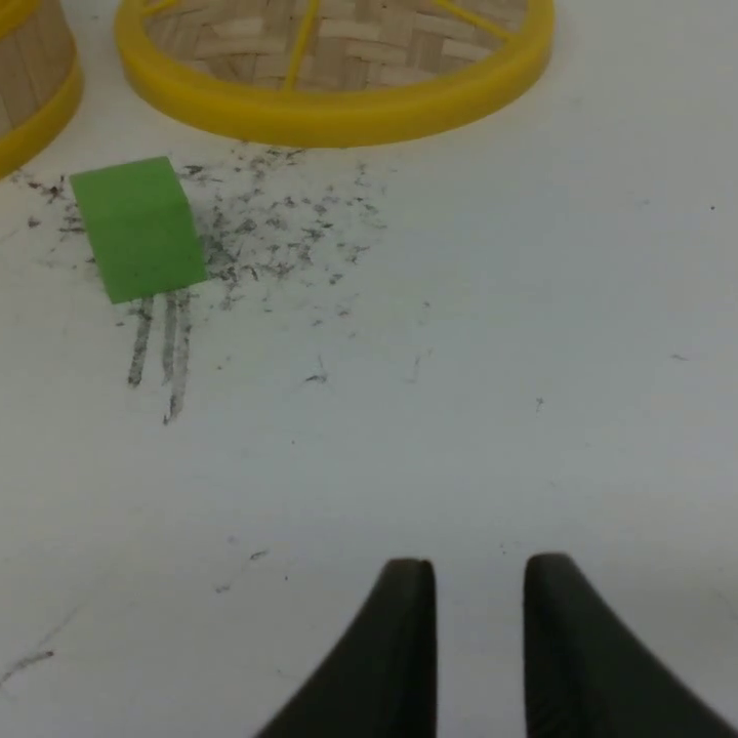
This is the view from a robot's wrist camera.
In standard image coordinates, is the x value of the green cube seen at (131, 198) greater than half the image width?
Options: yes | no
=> no
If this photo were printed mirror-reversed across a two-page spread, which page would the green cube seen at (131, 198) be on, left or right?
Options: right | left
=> right
